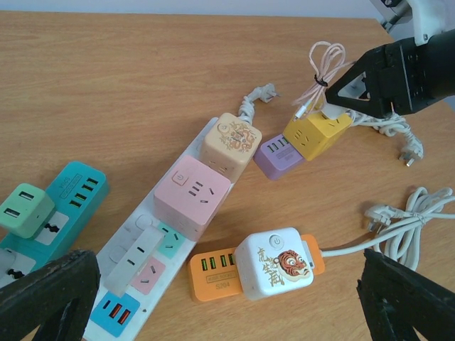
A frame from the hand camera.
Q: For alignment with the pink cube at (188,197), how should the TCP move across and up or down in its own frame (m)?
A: To center the pink cube at (188,197) on the tool axis, the gripper moves 0.039 m left and 0.071 m down.
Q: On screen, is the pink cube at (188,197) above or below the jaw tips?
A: In the image, the pink cube at (188,197) is above the jaw tips.
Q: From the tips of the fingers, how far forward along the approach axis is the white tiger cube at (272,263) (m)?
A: Approx. 0.121 m.
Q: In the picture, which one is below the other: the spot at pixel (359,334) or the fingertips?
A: The spot at pixel (359,334) appears below the fingertips in the picture.
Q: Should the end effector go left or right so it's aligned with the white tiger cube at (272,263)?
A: I'd say right.
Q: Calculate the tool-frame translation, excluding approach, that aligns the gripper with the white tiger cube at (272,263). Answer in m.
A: The gripper should go 0.041 m right and 0.117 m down.
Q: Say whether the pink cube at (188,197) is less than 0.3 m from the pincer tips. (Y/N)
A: Y
